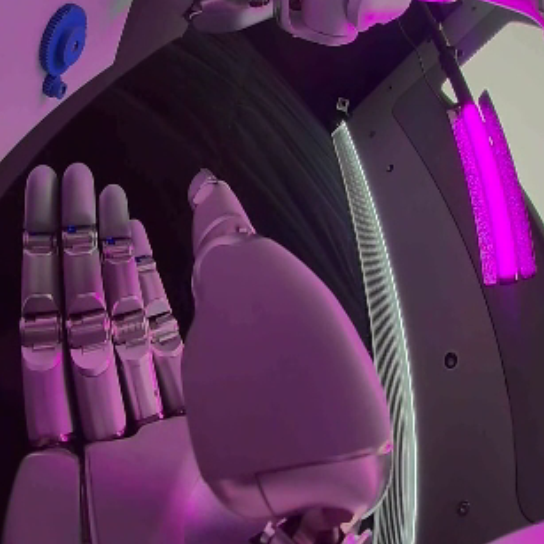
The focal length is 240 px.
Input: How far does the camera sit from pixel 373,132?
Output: 2406 mm.
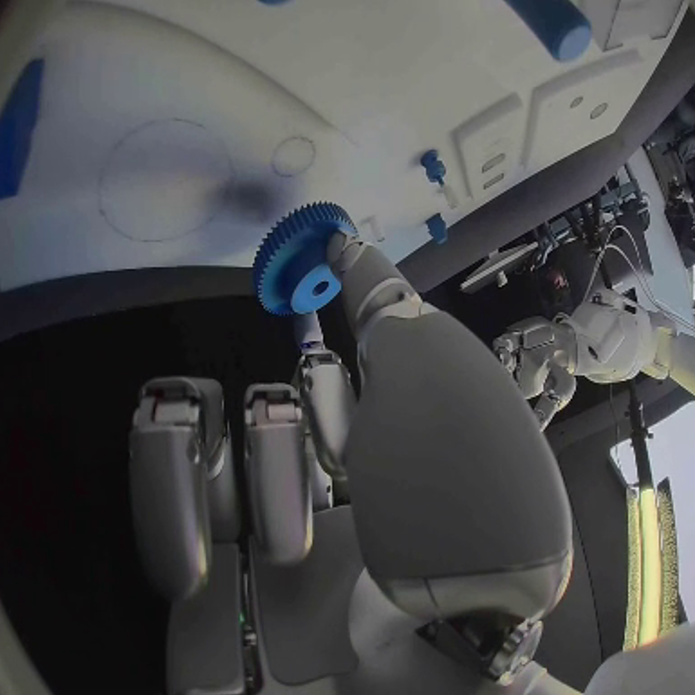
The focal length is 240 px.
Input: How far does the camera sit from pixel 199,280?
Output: 165 mm.
